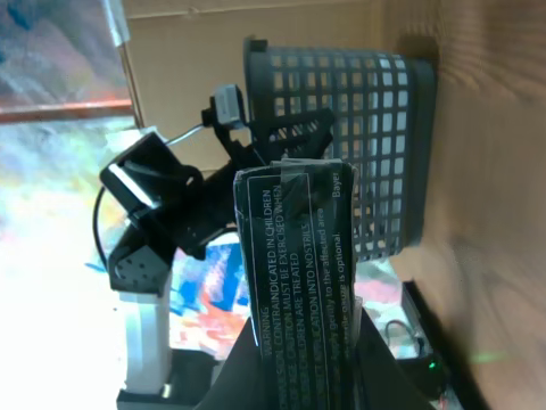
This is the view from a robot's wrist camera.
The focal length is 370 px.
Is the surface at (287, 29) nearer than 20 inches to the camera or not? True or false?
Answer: false
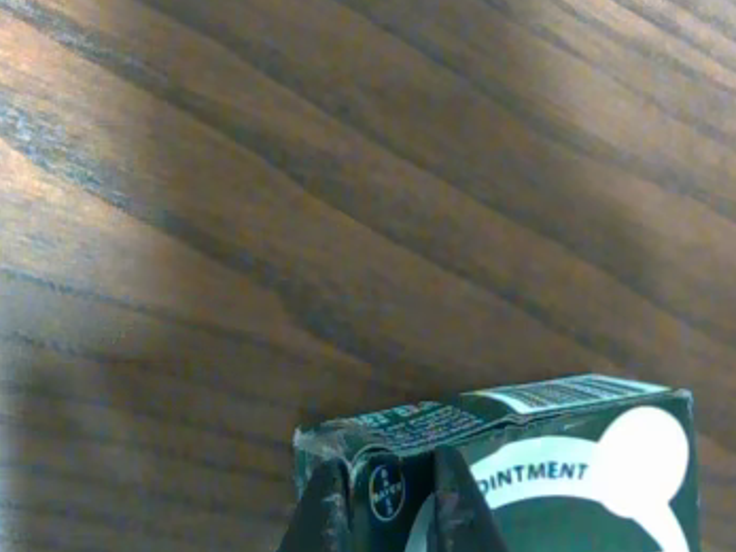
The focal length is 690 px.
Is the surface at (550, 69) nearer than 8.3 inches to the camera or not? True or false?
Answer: true
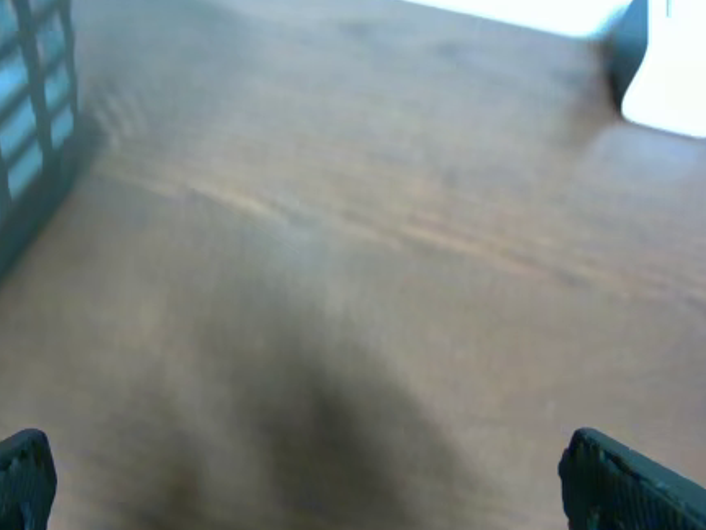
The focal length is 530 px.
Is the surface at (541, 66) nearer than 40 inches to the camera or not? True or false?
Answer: true
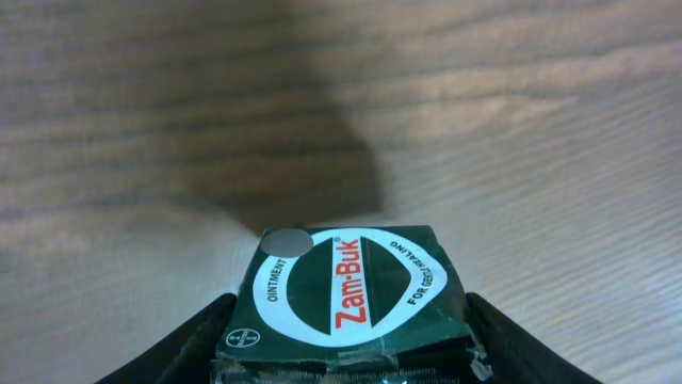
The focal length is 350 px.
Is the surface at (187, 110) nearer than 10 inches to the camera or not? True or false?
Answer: true
